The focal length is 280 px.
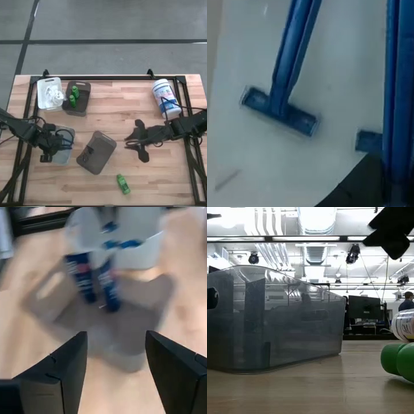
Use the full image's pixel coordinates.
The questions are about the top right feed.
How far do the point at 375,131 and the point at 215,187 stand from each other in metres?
0.101

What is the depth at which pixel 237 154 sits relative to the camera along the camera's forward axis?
0.171 m

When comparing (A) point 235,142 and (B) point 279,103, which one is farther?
(A) point 235,142

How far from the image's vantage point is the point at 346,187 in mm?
73

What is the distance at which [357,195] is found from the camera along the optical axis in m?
0.068

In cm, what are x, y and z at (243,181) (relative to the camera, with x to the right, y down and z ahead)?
(-3.8, 4.6, 17.2)

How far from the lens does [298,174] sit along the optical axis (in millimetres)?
161

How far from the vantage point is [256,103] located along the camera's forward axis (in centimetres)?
15.3

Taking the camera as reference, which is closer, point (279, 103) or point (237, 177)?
point (279, 103)

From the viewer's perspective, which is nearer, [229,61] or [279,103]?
[279,103]

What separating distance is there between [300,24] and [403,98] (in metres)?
0.064

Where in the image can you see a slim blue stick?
(402,61)

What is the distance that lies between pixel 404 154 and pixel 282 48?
0.246 feet

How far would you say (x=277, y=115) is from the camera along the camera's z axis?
14.9 cm

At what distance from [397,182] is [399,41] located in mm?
45

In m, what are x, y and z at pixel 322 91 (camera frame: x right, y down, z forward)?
(0.007, -0.006, 0.155)

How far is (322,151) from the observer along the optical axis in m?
0.158

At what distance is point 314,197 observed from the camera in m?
0.163
